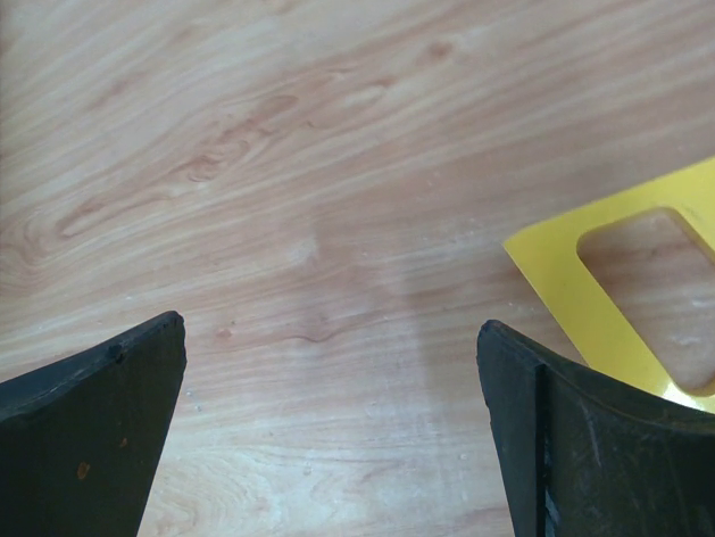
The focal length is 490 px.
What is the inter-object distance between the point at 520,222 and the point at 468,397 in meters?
0.077

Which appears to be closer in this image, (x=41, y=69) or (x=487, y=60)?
(x=487, y=60)

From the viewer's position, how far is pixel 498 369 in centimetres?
12.6

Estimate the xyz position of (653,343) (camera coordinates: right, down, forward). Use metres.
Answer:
(0.108, 0.027, 0.178)

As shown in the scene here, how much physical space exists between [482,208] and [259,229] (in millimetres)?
119

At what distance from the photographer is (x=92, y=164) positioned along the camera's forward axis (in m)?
0.333

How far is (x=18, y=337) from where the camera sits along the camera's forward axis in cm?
35.3

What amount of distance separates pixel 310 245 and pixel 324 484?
116mm

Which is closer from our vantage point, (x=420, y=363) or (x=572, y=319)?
(x=572, y=319)

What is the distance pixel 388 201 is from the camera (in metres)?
0.232

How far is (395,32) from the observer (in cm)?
23.8

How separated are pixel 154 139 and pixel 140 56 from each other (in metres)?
0.063

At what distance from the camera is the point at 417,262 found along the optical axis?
0.223 metres

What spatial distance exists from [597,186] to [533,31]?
74 millimetres

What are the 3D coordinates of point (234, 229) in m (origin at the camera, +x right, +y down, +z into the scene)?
(-0.069, -0.022, 0.271)

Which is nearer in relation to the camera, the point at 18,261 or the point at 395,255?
the point at 395,255

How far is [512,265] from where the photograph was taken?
0.204m

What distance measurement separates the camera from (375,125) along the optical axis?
0.238 m

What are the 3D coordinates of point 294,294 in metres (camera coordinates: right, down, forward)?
(-0.032, 0.013, 0.250)

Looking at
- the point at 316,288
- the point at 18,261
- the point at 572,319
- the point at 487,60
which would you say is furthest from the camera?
the point at 18,261

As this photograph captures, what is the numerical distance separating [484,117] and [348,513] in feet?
0.625

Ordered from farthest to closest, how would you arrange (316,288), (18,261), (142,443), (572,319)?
(18,261), (316,288), (572,319), (142,443)

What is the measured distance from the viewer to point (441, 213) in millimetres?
219
